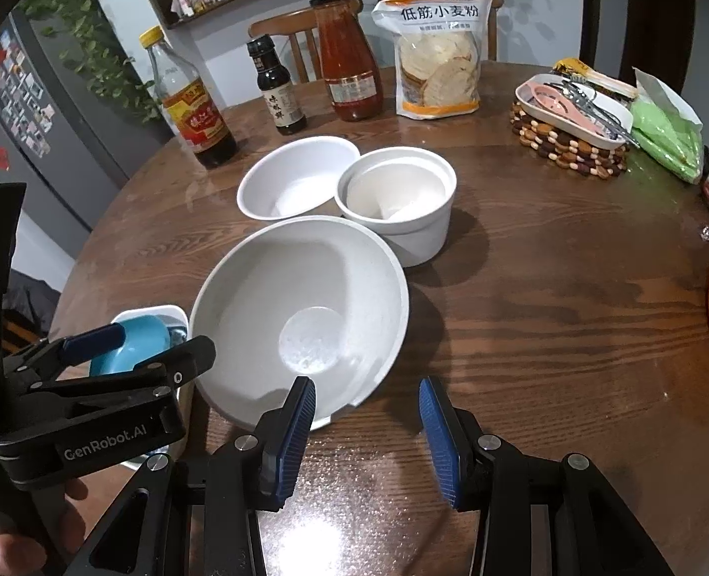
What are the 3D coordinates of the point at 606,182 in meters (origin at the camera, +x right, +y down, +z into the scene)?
(0.279, -0.123, 0.245)

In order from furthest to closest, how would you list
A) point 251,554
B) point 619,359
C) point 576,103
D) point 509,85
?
point 509,85
point 576,103
point 619,359
point 251,554

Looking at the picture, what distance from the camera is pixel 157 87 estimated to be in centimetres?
28.6

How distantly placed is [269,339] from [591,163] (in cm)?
37.1

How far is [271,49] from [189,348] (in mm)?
374

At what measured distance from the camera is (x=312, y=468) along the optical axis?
0.579ft

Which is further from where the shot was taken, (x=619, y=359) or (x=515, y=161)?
(x=515, y=161)

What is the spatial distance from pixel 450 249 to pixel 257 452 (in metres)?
0.212

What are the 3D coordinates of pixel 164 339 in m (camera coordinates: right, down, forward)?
(-0.167, 0.042, 0.232)

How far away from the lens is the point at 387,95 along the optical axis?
417 millimetres

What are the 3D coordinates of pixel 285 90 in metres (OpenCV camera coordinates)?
(-0.095, -0.267, 0.347)

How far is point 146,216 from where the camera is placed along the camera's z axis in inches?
15.93

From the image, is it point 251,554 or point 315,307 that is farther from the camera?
point 315,307

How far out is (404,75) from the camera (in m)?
0.306

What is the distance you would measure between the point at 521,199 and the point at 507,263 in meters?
0.081

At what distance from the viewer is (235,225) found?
32.0cm

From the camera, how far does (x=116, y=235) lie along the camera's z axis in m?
0.410

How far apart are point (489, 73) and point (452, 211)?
15.66 inches

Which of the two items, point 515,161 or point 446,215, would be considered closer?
point 446,215

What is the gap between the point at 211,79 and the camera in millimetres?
1125

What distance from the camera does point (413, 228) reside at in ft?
0.623

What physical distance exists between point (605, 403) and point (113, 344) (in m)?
0.348

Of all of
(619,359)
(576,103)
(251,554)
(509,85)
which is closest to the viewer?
(251,554)
